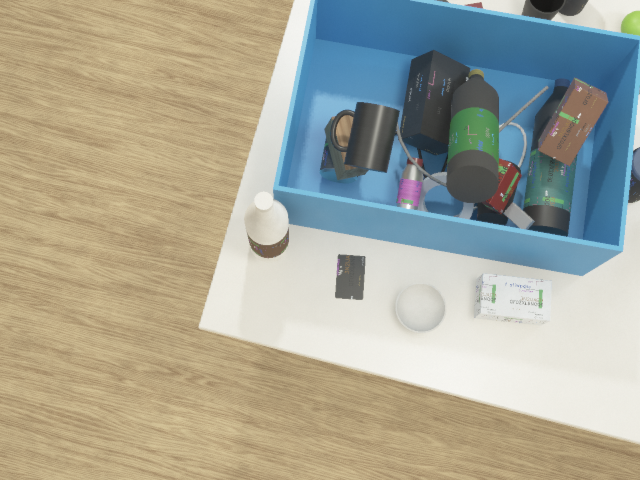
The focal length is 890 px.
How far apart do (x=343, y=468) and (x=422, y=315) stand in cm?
97.4

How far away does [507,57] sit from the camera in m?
1.74

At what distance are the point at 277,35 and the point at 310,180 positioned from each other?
1.20 m

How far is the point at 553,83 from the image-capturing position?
179.5 centimetres

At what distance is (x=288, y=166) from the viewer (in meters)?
1.67

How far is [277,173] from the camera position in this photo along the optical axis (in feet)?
4.95

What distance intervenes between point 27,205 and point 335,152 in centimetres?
136.9

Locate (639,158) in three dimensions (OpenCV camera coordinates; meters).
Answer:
(0.586, -0.149, 1.626)

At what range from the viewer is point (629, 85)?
159.6 centimetres

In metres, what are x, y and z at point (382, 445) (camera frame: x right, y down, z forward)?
(0.178, 0.584, 2.520)

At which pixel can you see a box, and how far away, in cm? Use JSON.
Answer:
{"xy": [430, 101], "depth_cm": 166.9}

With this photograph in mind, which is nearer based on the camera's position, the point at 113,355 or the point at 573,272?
the point at 573,272

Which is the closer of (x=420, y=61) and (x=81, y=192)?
(x=420, y=61)

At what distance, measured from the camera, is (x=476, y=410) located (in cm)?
254.9

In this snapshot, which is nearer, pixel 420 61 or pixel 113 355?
pixel 420 61

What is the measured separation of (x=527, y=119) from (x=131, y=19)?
1.51 m

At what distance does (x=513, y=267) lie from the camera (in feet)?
5.60

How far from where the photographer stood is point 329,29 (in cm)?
175.5
